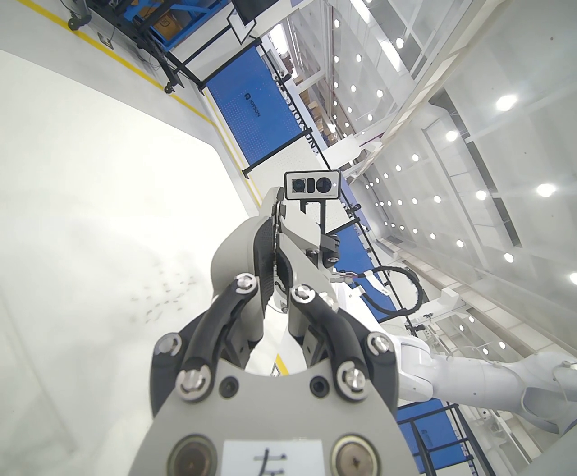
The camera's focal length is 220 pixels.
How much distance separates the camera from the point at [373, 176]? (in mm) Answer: About 6578 millimetres
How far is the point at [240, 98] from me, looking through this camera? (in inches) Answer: About 117.2 inches
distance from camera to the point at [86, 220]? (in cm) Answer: About 22.7 centimetres
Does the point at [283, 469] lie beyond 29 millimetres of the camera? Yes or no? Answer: Yes
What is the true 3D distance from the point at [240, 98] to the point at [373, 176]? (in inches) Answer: About 195.3 inches
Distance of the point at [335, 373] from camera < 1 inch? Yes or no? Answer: No
